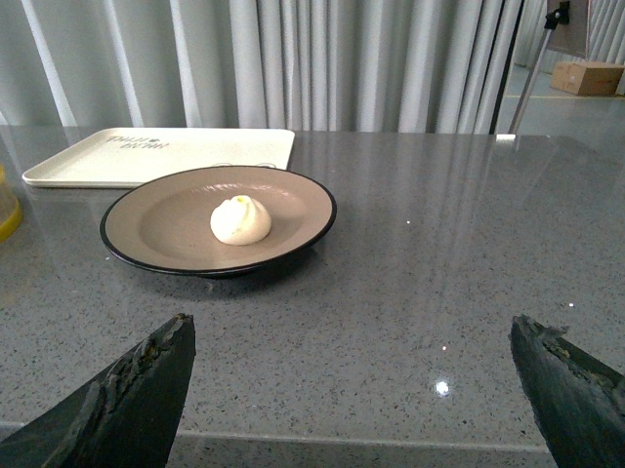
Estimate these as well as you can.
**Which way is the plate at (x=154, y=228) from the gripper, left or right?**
The plate at (x=154, y=228)? left.

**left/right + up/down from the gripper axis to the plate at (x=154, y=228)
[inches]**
It's 6.5 in to the left and 4.5 in down in the gripper's frame.

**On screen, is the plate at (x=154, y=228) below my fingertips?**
No.

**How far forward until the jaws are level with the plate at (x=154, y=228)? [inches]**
10.2 in from the fingertips.

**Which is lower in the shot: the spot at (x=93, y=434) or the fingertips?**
In the shot, the spot at (x=93, y=434) appears lower than the fingertips.

